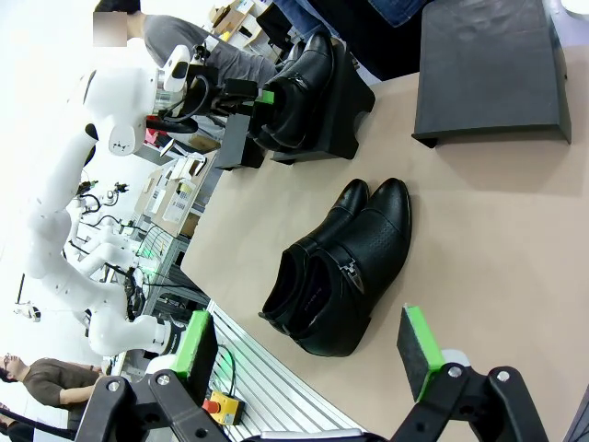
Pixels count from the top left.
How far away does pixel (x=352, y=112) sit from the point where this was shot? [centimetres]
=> 61.9 cm
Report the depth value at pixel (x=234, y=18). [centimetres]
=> 271.3 cm
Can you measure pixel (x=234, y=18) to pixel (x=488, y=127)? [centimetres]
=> 313.1 cm
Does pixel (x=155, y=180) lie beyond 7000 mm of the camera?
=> Nope
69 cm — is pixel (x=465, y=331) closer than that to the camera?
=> Yep
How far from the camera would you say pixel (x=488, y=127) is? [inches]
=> 13.2 in
